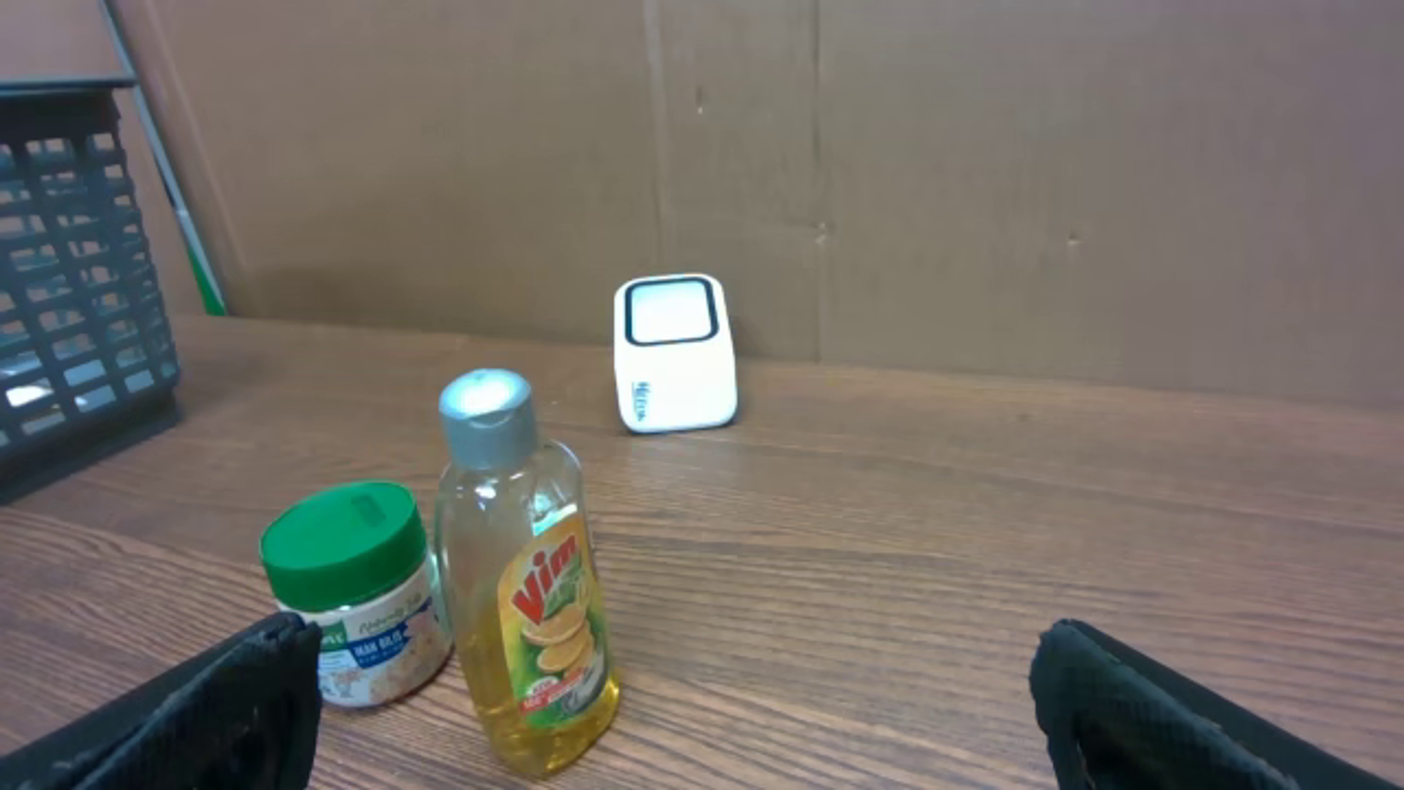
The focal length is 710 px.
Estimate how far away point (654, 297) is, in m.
0.580
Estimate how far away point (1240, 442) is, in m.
0.472
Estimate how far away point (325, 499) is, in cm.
33.4
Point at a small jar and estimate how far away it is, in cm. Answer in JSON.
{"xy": [343, 547], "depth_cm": 29.9}
